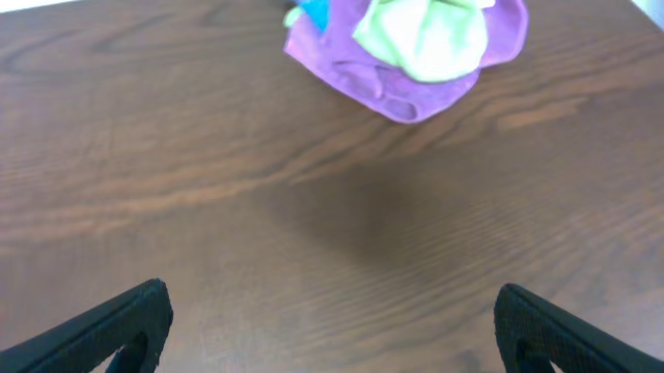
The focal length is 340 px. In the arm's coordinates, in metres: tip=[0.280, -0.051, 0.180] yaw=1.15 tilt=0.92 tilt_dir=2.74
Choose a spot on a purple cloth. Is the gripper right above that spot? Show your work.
Purple cloth: at (409, 99)
Going straight down, the gripper lands at: (335, 344)
Offset right in the image ~ 0.074 m
Offset up in the image ~ 0.224 m
Image right, in the arm's axes = (cos(yaw), sin(yaw)) = (cos(1.15), sin(1.15)) = (0.408, 0.913)
Image up, in the arm's axes = (-sin(yaw), cos(yaw)) = (-0.913, 0.408)
Move = offset right * image right + offset up * image up = 0.074 * (0.408, 0.913) + 0.224 * (-0.913, 0.408) = (-0.174, 0.159) m
New position = tip + move = (0.280, -0.051) + (-0.174, 0.159) = (0.106, 0.108) m
Distance to move = sqrt((-0.174)**2 + 0.159**2) = 0.236 m
Lined up (within 0.02 m)? 0.236 >= 0.02, so no
